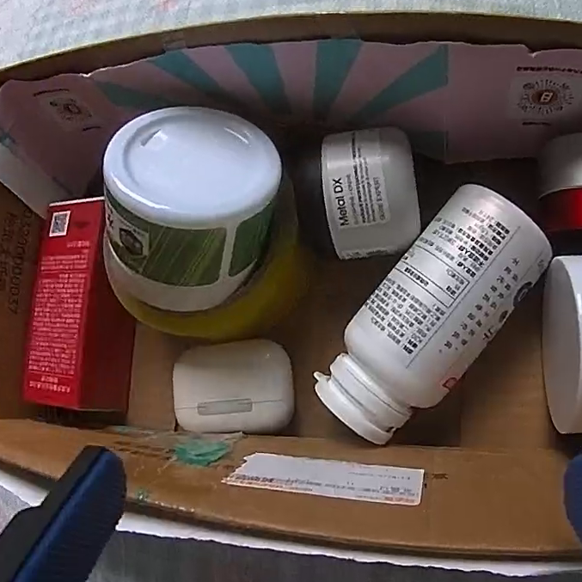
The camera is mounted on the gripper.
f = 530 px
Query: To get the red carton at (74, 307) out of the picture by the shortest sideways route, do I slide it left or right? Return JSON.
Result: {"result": "left"}
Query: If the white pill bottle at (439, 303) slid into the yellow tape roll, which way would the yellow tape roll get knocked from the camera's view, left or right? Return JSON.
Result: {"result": "left"}
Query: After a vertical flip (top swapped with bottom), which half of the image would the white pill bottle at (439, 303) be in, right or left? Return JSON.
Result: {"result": "right"}
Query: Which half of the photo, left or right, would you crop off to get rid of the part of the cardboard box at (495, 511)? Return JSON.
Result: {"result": "right"}
